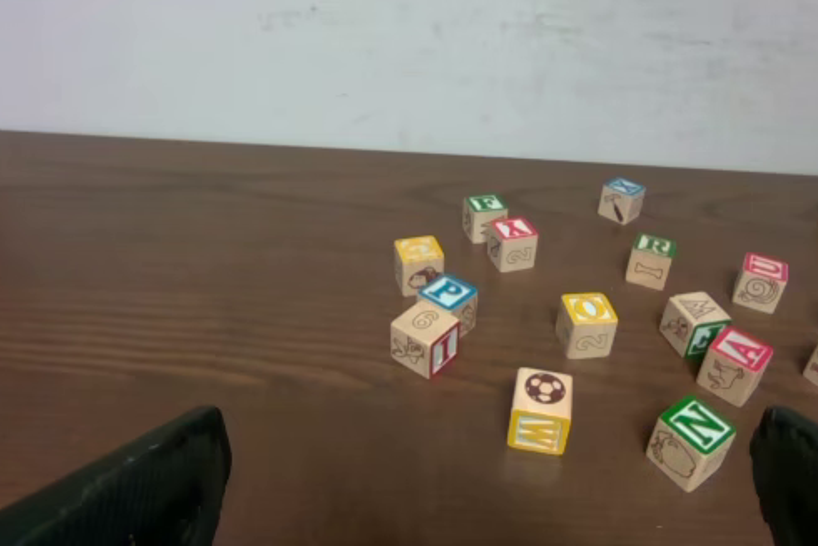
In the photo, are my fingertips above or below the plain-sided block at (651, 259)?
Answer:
The fingertips appear below the plain-sided block at (651, 259) in the photo.
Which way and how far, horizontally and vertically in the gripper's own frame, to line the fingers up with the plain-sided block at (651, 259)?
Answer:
Shift 4.9 in right and 4.6 in down.
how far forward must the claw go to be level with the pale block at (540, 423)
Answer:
5.4 in along the approach axis.
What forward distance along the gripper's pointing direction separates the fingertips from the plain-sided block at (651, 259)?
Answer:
Something like 11.6 in.
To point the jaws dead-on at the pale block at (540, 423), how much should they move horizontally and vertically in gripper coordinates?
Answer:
You'd move 1.1 in right and 5.1 in down.
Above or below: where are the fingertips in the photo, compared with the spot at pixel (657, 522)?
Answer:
The fingertips appear above the spot at pixel (657, 522) in the photo.
